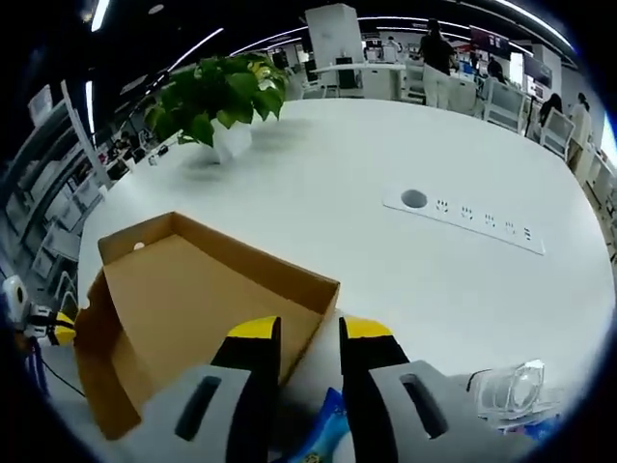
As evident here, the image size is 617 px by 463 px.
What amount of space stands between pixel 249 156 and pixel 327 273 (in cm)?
38.1

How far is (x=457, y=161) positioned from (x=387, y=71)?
2594 millimetres

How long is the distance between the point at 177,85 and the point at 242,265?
1.255 ft

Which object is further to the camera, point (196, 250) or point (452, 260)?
point (196, 250)

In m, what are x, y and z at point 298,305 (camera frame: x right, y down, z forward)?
(-0.009, 0.073, 0.190)

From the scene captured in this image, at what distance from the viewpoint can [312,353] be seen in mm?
168

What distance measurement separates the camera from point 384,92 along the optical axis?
2.139 meters

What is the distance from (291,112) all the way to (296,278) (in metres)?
0.699

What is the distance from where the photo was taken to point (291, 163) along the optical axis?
400mm

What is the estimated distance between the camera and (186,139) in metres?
0.411

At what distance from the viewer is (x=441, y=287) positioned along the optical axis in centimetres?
17.9

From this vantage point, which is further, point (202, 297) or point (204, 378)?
point (202, 297)

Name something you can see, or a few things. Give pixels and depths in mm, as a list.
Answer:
- potted green plant [218, 98]: 334 mm
- white socket strip [468, 217]: 224 mm

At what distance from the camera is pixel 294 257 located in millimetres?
246

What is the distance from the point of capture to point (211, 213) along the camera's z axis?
1.135ft

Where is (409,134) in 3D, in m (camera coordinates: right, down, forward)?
(0.243, -0.231, 0.405)

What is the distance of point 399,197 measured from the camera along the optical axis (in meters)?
0.277

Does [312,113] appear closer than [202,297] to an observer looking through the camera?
No
